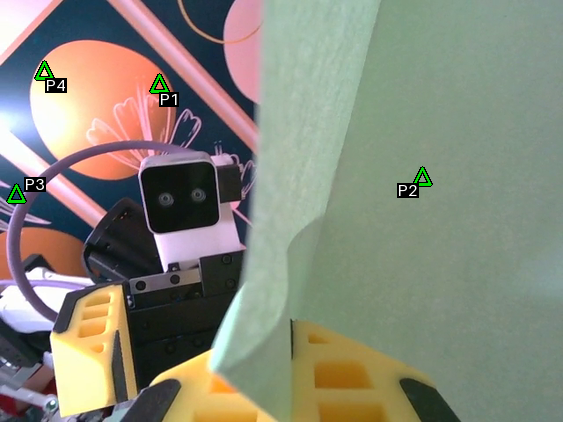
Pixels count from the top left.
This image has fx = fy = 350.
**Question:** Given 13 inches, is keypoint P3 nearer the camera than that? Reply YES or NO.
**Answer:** NO

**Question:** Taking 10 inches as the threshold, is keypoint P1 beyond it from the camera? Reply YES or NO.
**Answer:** YES

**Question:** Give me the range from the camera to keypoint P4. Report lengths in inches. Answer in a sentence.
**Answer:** It's about 24.9 inches away.

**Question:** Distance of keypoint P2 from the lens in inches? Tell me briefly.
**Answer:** Roughly 6.9 inches from the viewpoint.

